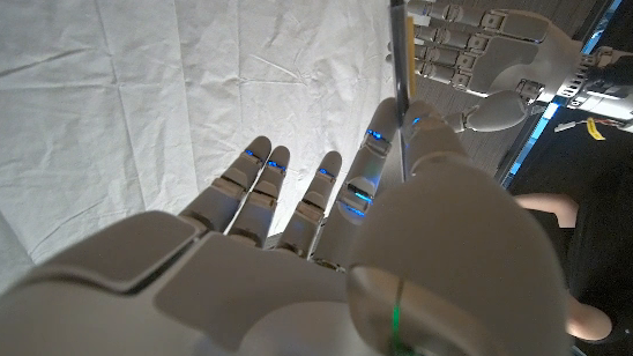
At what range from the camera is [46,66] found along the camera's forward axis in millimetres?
411

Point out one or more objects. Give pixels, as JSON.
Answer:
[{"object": "pen", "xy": [399, 58]}]

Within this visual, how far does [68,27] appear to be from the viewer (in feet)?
1.340

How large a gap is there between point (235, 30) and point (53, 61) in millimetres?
301

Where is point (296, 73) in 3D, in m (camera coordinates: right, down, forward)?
(-0.052, -0.257, 0.695)

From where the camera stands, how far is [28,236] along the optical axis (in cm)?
49.3

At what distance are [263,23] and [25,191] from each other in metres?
0.531

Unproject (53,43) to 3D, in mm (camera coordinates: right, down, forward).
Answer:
(-394, -186, 405)

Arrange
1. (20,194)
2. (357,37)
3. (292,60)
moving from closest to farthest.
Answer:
(20,194) < (292,60) < (357,37)

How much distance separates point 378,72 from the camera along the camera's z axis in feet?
2.976

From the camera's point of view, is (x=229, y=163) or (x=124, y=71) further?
(x=229, y=163)

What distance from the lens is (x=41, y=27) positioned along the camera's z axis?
1.284 ft

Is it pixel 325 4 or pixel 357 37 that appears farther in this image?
pixel 357 37

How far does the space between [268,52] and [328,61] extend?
0.196m

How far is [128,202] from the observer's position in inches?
22.70

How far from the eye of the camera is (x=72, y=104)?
44.8 centimetres

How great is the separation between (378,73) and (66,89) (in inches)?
32.02

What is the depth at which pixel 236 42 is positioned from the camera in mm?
571
